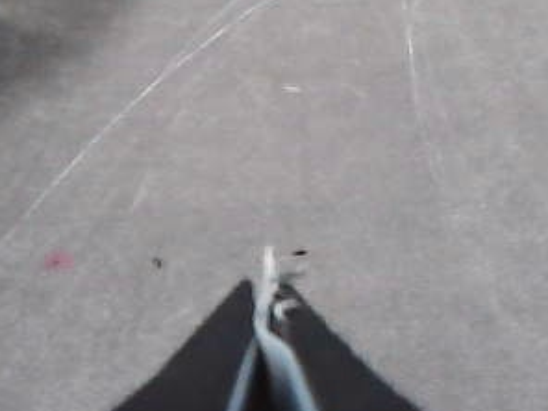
**Question:** Looking at this photo, what's the depth of the surface at (489, 354) (centimetres)? Number only.
**Answer:** 27.8

**Question:** Do you think the surface at (161, 384) or the surface at (43, 228) is closer to the camera?
**Answer:** surface at (161, 384)

**Question:** How far is the surface at (43, 228) located from the surface at (380, 265) (centimetres)? Number only.
**Answer:** 12.8

